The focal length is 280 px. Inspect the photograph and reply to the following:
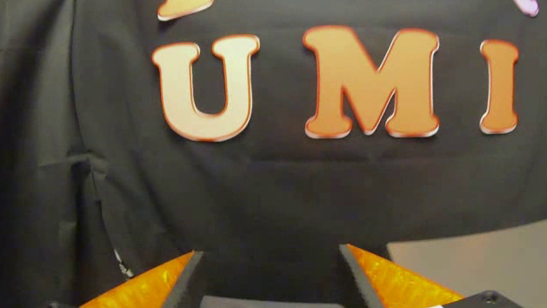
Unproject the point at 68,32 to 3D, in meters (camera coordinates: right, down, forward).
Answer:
(-0.714, -0.463, 0.678)

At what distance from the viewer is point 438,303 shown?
0.079 m

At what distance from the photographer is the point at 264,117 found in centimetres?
74.0

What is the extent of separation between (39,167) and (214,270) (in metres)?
0.693

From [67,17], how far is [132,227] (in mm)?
903

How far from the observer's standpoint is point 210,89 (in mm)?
745

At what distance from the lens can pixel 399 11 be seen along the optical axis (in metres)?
0.624

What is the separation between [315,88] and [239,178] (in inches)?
13.97

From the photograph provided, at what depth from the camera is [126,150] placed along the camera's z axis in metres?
0.822

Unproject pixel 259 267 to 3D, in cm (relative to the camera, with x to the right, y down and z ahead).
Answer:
(-4.4, 43.2, 85.6)

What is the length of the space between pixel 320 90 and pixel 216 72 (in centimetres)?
29.0

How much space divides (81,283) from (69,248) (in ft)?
0.479

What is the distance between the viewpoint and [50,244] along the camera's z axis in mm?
590

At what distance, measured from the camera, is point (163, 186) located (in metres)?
0.841

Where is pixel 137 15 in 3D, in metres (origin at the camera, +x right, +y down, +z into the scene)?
(-0.444, -0.509, 0.725)

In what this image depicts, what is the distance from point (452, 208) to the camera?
2.387 feet

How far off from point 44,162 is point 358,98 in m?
0.926

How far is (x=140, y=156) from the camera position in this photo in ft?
2.722

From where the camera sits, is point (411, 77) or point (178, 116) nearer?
point (411, 77)

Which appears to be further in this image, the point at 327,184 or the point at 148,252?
the point at 148,252

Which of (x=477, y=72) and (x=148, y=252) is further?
(x=148, y=252)
